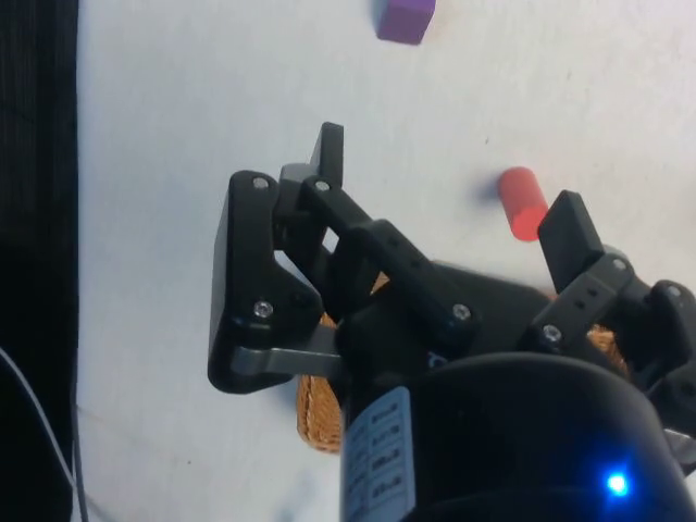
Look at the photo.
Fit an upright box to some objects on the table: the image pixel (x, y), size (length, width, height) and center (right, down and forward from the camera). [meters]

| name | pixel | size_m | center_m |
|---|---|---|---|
| red cylinder | [522, 199] | [0.030, 0.024, 0.061] | [0.124, -0.046, 0.486] |

